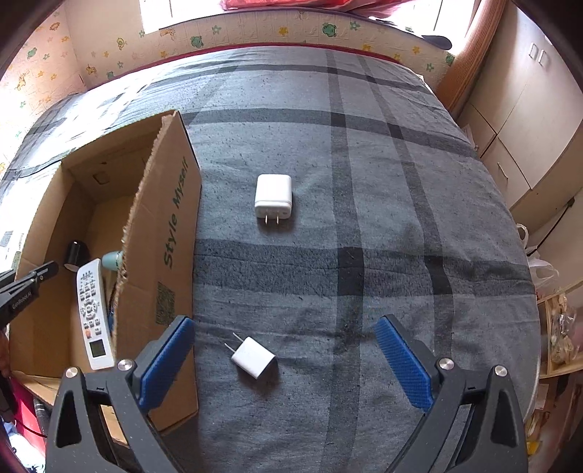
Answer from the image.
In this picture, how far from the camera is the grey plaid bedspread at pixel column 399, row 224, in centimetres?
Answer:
Looks like 25.3 centimetres.
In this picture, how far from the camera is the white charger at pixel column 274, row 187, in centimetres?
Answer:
Looks like 25.6 centimetres.
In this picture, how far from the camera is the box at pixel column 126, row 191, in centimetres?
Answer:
Looks like 26.9 centimetres.
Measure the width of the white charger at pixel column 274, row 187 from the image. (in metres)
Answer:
roughly 0.042 metres
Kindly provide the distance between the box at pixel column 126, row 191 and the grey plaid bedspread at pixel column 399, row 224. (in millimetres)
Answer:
The distance is about 389 millimetres.
